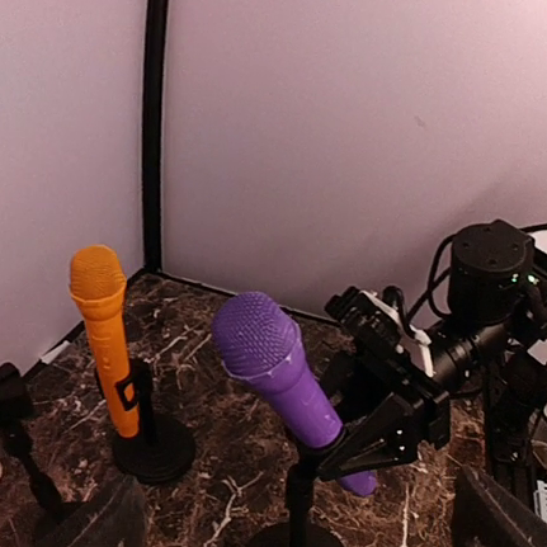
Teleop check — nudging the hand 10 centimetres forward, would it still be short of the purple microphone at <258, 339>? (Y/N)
Y
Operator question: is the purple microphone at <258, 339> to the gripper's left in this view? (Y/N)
Y
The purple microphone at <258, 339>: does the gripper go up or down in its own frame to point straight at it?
down
